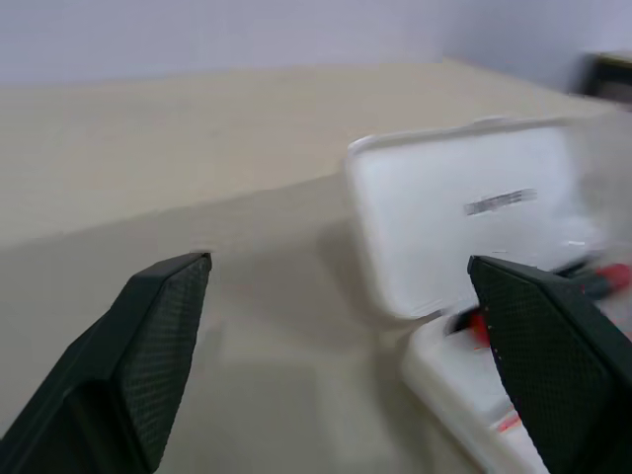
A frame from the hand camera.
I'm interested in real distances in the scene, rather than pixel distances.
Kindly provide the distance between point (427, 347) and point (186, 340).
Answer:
Approximately 4.8 inches.
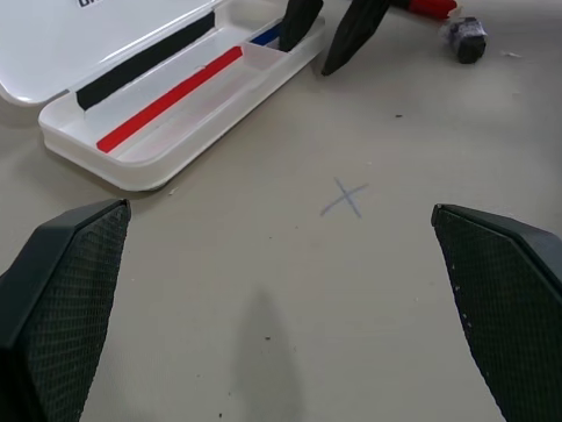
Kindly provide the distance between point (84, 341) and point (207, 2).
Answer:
Approximately 12.3 inches.
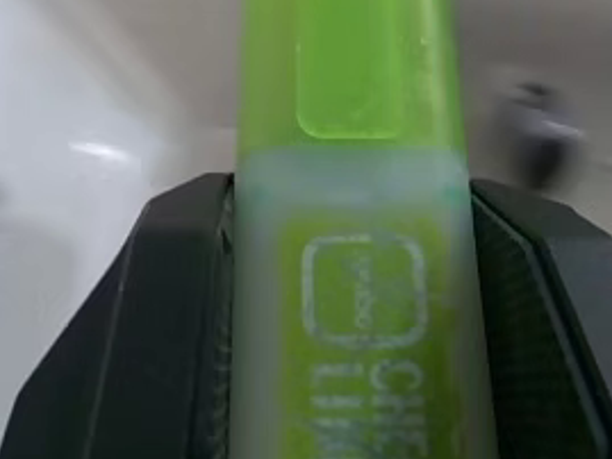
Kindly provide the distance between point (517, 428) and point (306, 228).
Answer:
Approximately 1.0 inches.
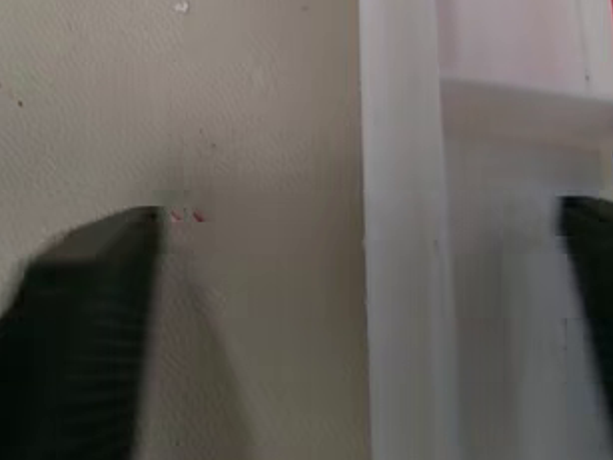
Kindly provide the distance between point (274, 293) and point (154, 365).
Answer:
Approximately 0.7 inches.
